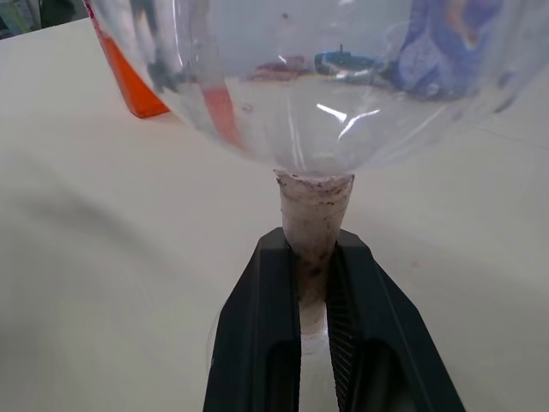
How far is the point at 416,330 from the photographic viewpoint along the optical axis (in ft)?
0.20

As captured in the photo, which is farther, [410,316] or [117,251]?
[117,251]

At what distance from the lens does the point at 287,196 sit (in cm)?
6.9

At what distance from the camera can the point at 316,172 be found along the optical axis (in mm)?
64

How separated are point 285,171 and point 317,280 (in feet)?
0.10

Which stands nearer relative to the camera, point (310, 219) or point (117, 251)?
point (310, 219)

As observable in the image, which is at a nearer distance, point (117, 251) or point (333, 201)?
point (333, 201)

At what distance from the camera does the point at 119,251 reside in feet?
0.57

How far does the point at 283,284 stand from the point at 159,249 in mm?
120

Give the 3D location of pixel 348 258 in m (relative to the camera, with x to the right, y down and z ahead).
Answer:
(0.017, 0.012, 0.075)

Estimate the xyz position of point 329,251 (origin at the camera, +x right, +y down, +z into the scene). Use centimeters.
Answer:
(1.4, 1.1, 7.9)

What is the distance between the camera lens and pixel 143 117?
10.80 inches

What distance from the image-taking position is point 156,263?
0.540ft

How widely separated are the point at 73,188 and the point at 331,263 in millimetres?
198

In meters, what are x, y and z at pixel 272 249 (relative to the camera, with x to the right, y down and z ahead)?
(0.001, 0.010, 0.076)

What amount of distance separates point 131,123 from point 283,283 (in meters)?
0.25

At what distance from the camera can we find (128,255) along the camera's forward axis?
171 mm

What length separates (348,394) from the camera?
0.228ft

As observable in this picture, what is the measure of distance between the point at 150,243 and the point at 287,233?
120 mm

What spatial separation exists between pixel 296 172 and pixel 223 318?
31mm

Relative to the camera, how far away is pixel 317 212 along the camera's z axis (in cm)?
6.9
